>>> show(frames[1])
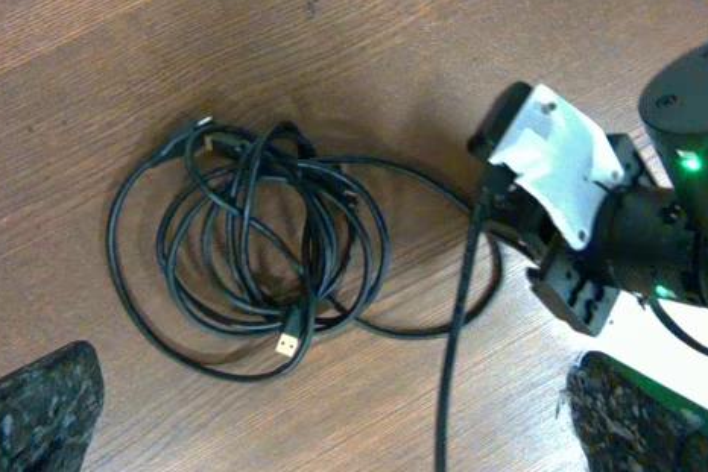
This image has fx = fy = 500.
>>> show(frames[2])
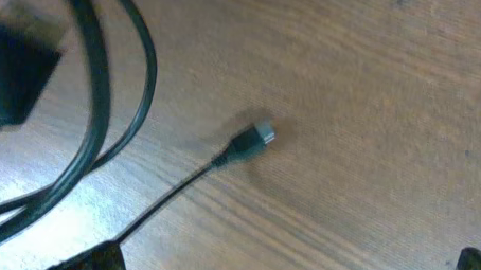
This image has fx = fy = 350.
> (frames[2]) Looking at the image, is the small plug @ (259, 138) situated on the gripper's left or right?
Left
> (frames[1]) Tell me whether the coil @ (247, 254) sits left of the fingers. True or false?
True
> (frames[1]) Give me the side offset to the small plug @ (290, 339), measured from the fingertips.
Left 3.9 cm
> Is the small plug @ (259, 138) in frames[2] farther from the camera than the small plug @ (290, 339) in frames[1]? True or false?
False
